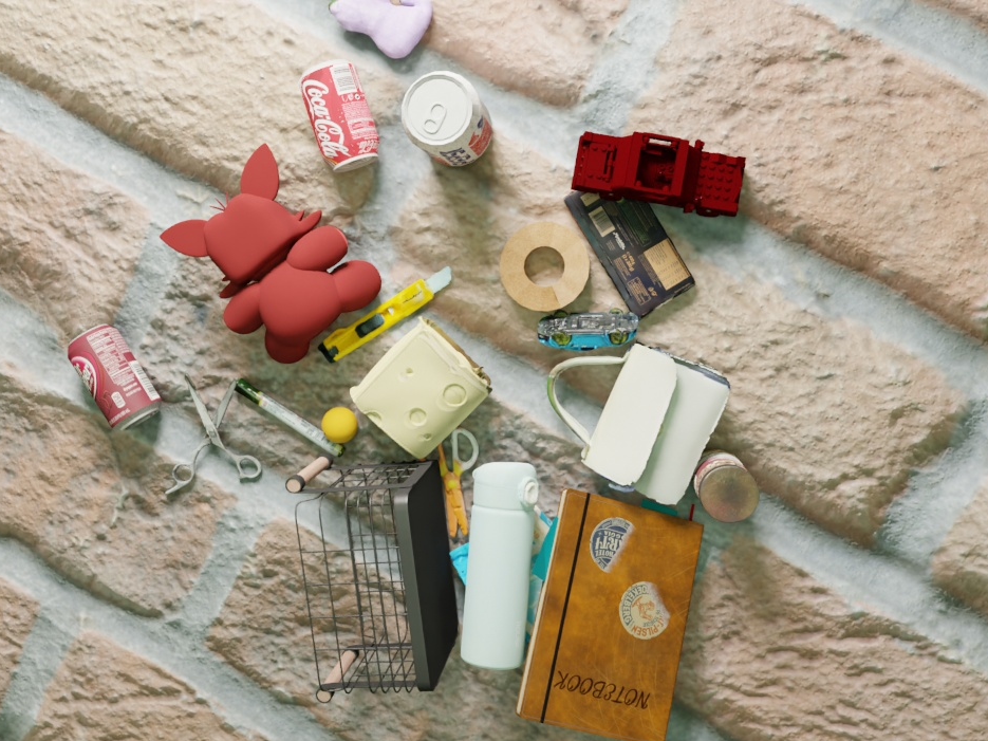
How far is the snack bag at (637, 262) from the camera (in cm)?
101.6
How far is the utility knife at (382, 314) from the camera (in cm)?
107.2
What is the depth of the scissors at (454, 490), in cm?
108.1
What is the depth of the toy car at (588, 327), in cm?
101.9
